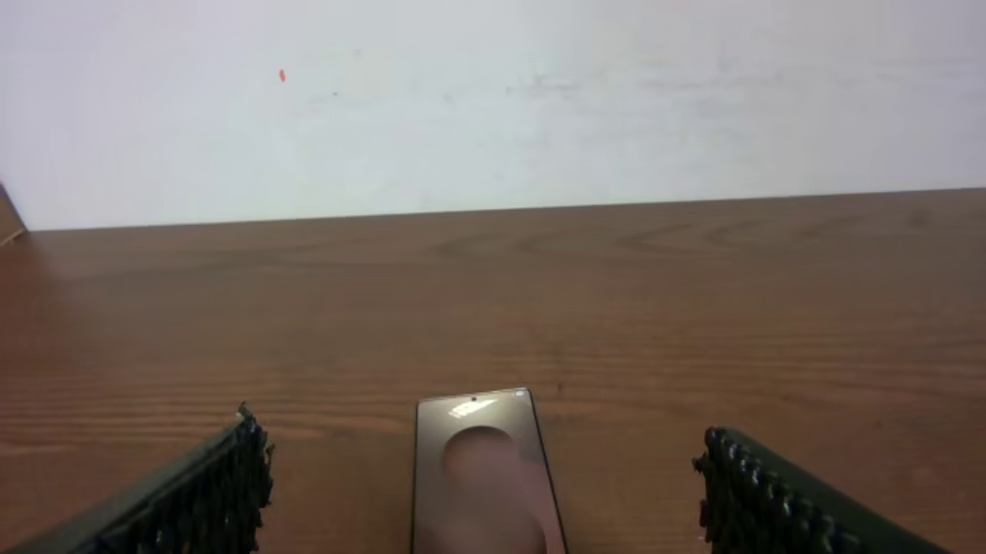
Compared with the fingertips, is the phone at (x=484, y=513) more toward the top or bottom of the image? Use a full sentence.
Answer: The phone at (x=484, y=513) is closer to the bottom edge than the fingertips.
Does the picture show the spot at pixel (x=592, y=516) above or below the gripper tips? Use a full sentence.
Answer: In the picture, the spot at pixel (x=592, y=516) is below the gripper tips.
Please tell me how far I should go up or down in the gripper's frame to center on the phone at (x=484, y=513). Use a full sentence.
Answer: To bring the jaws onto the phone vertically in the wrist view, the gripper should travel 6.3 in down.
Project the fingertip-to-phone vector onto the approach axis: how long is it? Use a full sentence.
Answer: The approach depth from the fingertips to the phone is about 4.5 in.
